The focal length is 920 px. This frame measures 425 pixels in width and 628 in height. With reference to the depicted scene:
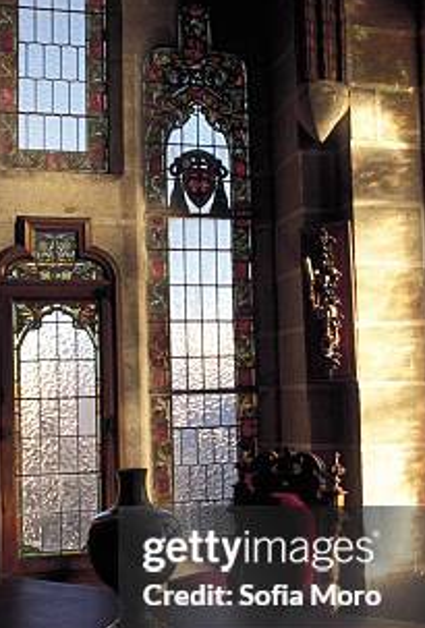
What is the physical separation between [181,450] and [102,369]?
768 mm

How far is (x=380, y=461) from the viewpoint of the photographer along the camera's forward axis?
5.54 metres

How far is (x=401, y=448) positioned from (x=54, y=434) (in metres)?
2.20

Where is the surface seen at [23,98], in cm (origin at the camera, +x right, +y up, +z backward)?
(-124, 142, -613)

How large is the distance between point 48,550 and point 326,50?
3.50 m

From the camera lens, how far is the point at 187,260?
6.29 metres

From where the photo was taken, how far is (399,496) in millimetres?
5532

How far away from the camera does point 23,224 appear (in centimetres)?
587

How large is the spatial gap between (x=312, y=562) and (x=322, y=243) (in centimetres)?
214

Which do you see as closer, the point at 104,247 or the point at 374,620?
the point at 374,620

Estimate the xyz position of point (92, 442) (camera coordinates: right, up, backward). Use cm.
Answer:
(-79, -84, -598)

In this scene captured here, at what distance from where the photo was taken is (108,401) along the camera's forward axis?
5.98 m

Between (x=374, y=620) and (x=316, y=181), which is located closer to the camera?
(x=374, y=620)

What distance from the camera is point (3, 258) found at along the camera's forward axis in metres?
5.82

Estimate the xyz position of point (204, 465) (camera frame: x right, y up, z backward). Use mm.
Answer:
(-56, -1027, -6193)

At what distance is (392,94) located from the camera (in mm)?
5808

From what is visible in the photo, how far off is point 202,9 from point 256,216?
150 cm

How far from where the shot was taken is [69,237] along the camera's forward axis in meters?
6.01

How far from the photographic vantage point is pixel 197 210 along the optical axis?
20.8 feet

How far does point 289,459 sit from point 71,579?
1.89m

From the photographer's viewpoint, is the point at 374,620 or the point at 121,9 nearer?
the point at 374,620
